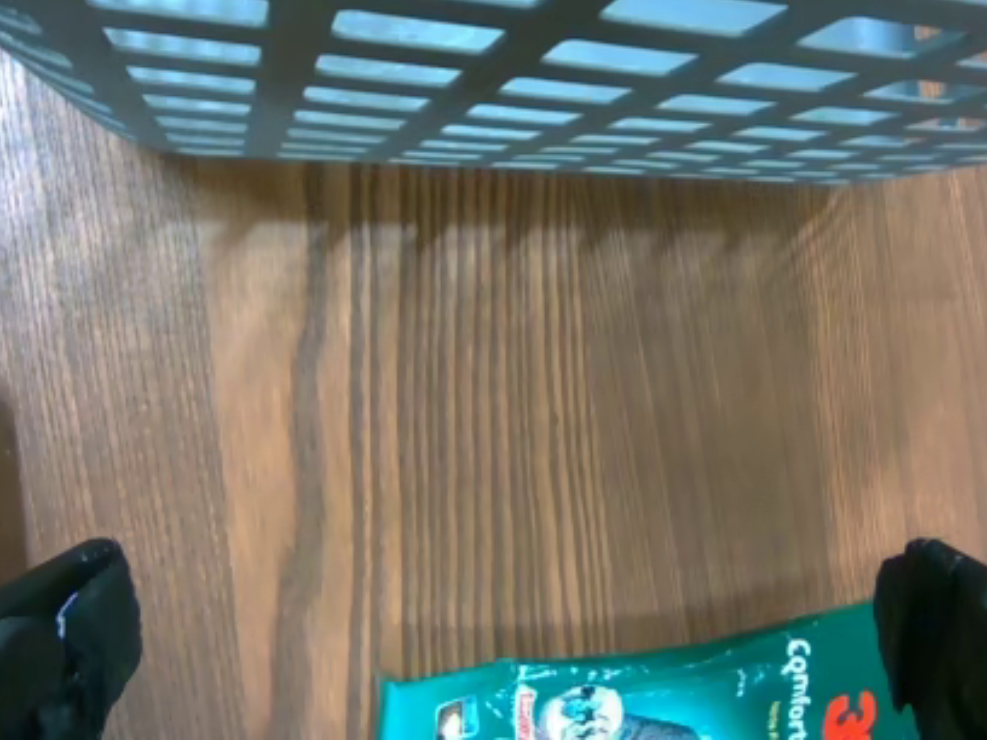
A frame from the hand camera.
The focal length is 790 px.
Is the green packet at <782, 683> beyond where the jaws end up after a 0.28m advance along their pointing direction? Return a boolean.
False

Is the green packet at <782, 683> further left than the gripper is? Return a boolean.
False

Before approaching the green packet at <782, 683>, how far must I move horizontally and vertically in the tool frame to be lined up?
0.117m to the right, 0.228m down

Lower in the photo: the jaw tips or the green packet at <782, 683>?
The green packet at <782, 683>

